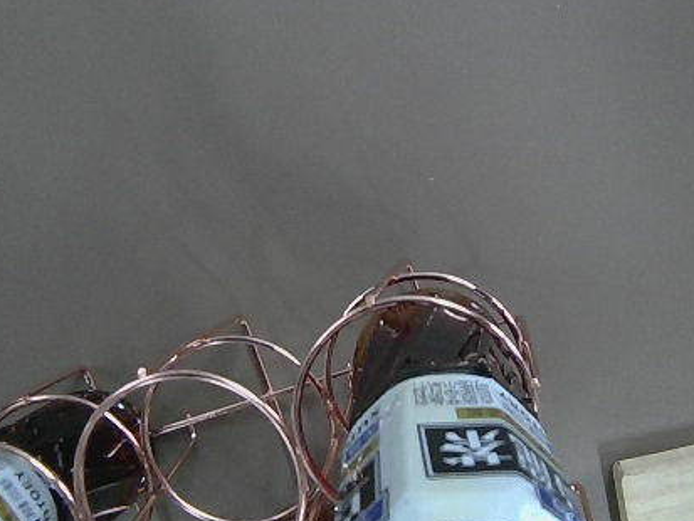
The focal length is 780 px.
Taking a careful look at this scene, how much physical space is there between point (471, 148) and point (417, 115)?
1.25 inches

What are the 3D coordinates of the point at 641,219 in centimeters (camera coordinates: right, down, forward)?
(15.1, -2.1, 38.8)

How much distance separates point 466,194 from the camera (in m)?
0.389

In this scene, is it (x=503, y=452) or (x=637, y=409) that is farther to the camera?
(x=637, y=409)

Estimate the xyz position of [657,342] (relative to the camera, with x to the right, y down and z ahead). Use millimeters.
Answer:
(163, 43, 398)

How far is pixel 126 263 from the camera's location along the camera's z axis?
15.83 inches

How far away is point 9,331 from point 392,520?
0.302 meters

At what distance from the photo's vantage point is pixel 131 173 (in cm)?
39.4

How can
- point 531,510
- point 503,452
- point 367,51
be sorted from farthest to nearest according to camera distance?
1. point 367,51
2. point 503,452
3. point 531,510

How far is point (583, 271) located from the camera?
39.3cm

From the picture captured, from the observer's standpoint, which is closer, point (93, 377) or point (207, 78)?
point (207, 78)

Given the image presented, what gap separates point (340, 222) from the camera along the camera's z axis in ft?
1.293

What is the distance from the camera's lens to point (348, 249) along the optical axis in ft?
1.300

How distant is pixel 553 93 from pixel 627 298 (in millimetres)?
113

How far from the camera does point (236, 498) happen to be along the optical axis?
0.421 meters

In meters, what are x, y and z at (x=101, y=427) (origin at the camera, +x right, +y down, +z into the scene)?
(-0.104, 0.072, 0.344)

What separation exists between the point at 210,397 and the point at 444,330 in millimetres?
161

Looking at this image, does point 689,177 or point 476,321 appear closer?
point 476,321

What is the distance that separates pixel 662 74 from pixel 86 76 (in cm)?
28.4

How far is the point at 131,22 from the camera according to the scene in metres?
0.382

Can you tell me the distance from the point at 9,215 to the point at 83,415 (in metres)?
0.119

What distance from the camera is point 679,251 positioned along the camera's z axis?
39.0 cm

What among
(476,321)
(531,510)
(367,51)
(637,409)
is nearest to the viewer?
(531,510)
